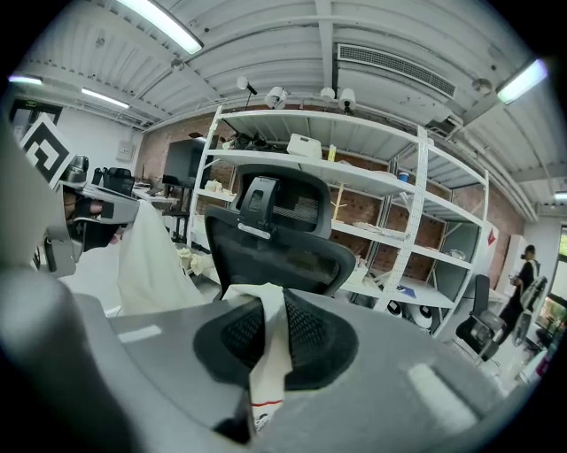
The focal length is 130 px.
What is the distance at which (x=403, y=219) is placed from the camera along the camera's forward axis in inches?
50.07

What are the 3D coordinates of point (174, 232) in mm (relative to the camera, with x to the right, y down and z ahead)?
(-1988, 160, 2115)

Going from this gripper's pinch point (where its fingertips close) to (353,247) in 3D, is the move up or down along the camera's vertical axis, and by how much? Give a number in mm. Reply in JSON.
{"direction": "down", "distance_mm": 224}

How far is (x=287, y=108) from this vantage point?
60.11 inches

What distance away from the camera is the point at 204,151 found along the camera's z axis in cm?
117.2

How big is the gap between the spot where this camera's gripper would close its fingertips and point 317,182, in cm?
27.2

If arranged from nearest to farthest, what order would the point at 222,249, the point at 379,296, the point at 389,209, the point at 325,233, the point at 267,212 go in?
the point at 267,212 < the point at 325,233 < the point at 222,249 < the point at 379,296 < the point at 389,209

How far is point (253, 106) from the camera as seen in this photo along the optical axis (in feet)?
5.452

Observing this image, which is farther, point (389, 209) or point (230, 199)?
point (389, 209)

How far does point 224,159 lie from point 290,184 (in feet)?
4.447

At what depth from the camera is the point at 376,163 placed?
1288 mm

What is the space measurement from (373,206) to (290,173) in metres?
1.484

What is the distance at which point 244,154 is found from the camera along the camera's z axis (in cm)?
105.7

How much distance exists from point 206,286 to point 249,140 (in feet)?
4.881

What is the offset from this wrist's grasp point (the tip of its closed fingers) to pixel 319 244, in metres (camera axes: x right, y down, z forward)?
(0.097, -0.004, 0.196)

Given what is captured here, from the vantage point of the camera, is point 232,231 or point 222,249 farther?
point 222,249

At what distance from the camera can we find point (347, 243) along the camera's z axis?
1.459 meters

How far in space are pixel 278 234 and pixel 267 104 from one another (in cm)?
147.6

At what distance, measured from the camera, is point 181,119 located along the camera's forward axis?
2.061 m

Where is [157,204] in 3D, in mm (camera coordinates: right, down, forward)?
(-2526, -388, 2156)

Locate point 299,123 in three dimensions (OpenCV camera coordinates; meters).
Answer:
(0.171, -0.934, 1.068)

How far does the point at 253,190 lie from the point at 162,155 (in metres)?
3.707

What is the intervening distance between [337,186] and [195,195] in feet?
5.108

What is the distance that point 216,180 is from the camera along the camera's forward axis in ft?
6.212

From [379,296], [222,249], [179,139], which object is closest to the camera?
[222,249]

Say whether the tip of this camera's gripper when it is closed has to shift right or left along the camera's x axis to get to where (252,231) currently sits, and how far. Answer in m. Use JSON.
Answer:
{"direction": "left", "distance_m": 0.057}

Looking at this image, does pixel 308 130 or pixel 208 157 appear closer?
pixel 308 130
